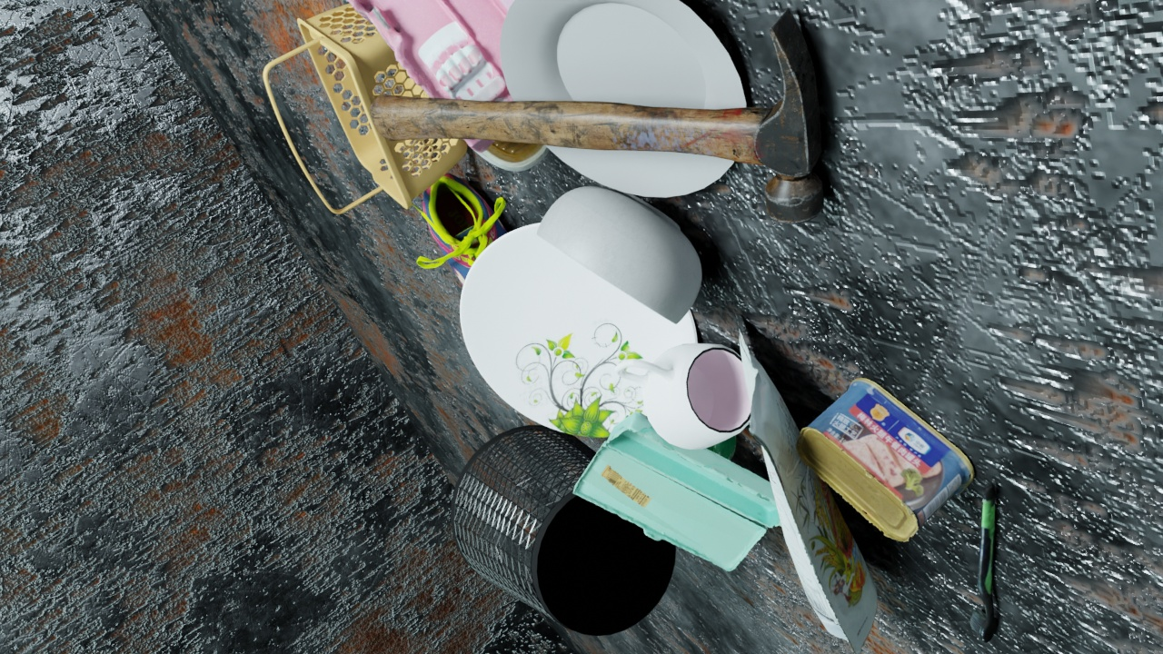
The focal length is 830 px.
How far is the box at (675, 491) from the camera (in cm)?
79.6
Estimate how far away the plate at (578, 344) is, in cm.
78.3
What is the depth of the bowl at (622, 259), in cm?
64.1
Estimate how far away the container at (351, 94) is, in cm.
85.5
